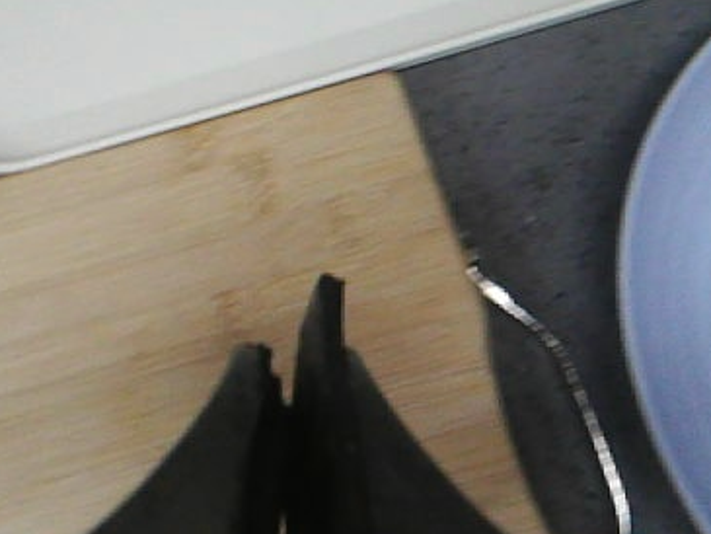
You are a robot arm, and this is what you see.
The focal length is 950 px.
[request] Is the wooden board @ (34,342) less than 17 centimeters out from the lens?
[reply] nope
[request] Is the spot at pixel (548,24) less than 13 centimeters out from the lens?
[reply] nope
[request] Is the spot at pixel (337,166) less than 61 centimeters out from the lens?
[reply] yep
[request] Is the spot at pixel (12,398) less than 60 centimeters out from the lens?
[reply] yep
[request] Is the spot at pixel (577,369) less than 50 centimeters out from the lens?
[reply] yep
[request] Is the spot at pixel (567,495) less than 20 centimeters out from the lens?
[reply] nope
